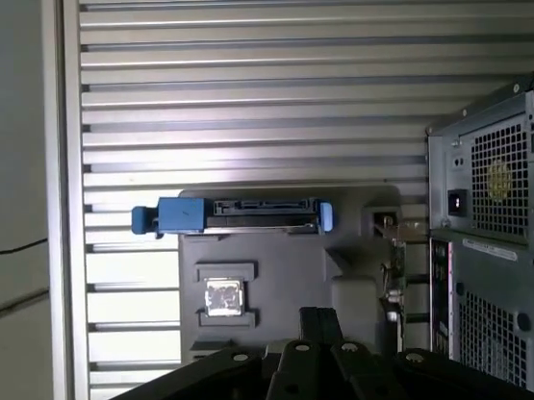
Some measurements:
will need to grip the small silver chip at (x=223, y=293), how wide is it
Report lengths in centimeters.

3.5

